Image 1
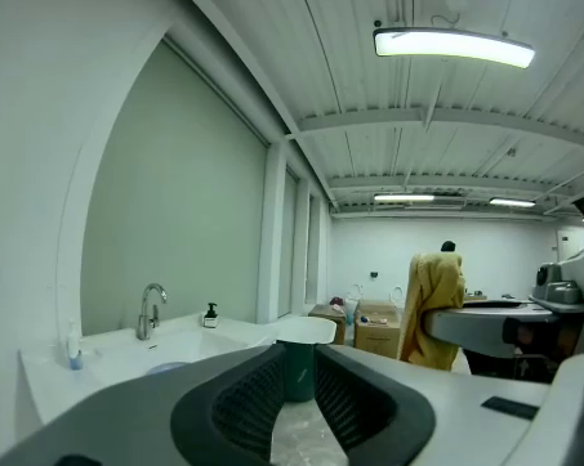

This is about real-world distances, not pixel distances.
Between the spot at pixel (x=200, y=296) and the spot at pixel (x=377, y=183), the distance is 337.5 centimetres.
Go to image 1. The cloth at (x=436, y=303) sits 13.1 centimetres from the camera.
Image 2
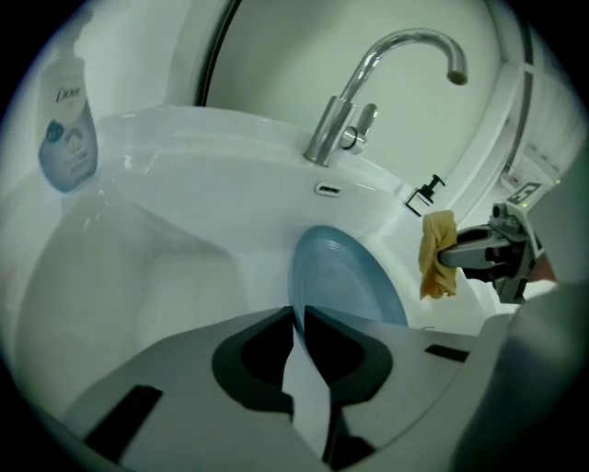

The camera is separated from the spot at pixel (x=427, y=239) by 15.8 centimetres.
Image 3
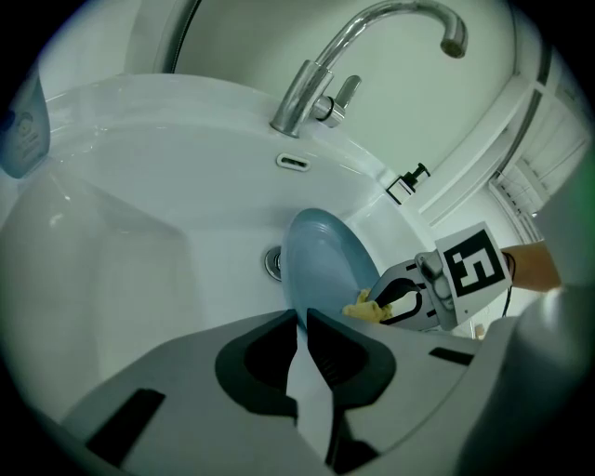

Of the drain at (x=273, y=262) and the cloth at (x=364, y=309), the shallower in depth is the cloth.
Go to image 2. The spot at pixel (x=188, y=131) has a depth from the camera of 13.8 centimetres.
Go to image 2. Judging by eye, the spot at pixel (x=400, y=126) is 39.0 centimetres from the camera.
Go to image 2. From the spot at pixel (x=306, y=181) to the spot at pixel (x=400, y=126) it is 57.7 centimetres.
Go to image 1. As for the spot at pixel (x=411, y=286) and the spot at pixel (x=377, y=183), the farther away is the spot at pixel (x=377, y=183).
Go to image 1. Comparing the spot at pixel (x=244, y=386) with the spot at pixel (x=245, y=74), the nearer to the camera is the spot at pixel (x=244, y=386).
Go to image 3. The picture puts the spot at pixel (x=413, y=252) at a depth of 30.8 centimetres.
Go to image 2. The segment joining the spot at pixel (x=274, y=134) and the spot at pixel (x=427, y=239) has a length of 28.6 centimetres.
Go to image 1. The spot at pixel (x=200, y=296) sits 128.8 centimetres from the camera.
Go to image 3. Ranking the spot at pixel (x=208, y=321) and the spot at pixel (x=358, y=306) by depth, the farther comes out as the spot at pixel (x=358, y=306).
